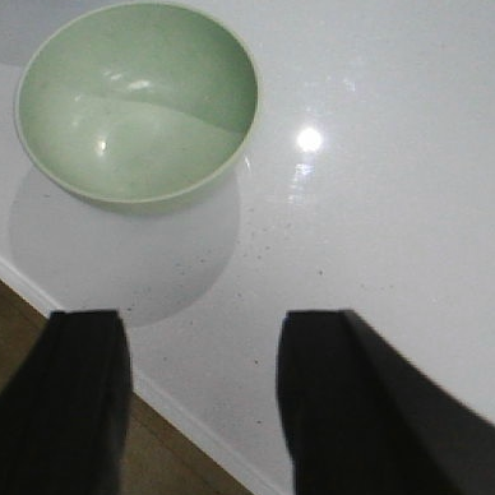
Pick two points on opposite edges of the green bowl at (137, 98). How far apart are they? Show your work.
True size ≈ 13.0 cm
Opposite edges: (17, 103), (257, 103)
Size in the image = 257 − 17 = 240 px
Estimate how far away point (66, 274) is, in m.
0.356
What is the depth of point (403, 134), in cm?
39.0
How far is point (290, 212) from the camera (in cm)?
36.8
